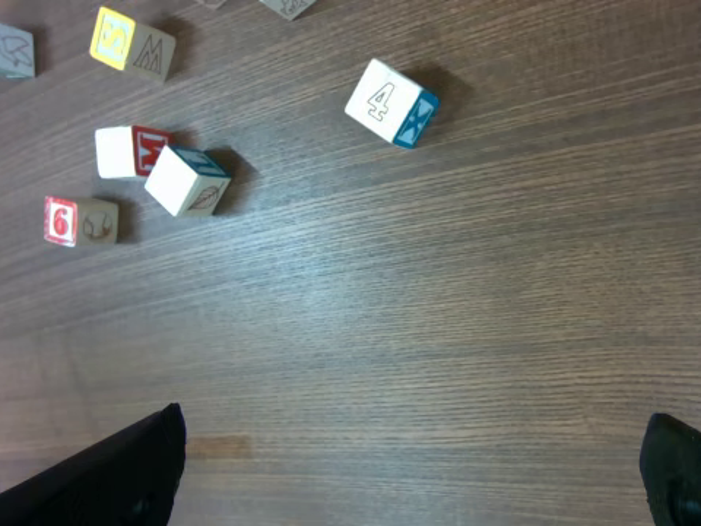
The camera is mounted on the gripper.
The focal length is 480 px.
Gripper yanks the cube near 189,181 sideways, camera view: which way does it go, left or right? right
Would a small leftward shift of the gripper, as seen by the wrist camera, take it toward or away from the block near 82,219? toward
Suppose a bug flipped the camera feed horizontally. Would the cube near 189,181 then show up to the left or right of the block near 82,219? left
